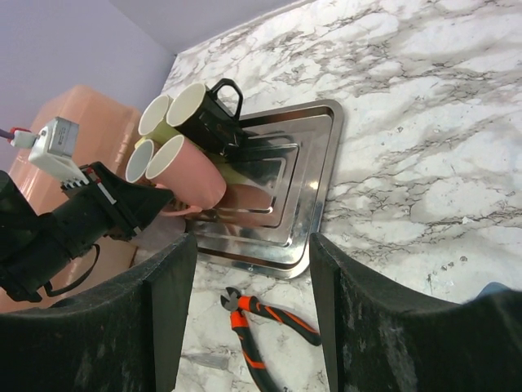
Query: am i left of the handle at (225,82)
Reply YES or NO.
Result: NO.
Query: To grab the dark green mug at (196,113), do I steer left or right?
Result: left
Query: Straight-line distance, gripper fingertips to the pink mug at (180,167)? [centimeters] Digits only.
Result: 33.6
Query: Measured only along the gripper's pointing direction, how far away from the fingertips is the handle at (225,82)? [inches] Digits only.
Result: 14.2
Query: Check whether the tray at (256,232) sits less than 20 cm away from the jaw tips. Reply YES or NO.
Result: NO.
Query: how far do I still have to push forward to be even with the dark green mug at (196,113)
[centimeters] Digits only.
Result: 31.7
